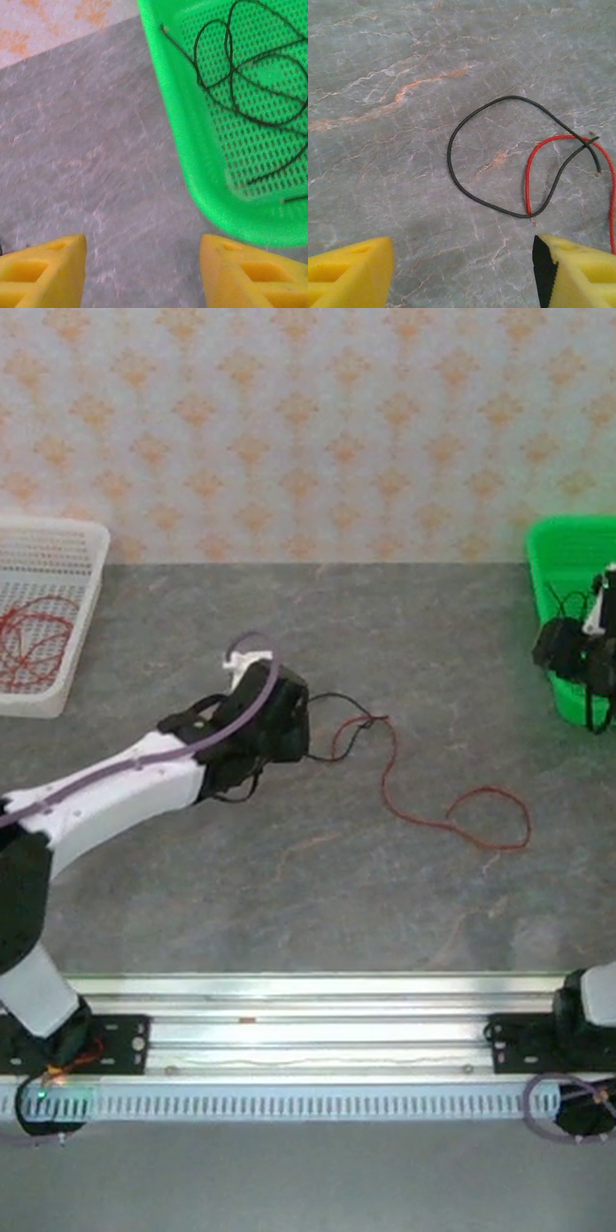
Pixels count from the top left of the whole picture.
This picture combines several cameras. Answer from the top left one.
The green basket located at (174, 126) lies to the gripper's right.
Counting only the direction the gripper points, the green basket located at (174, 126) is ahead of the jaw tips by 13.8 centimeters.
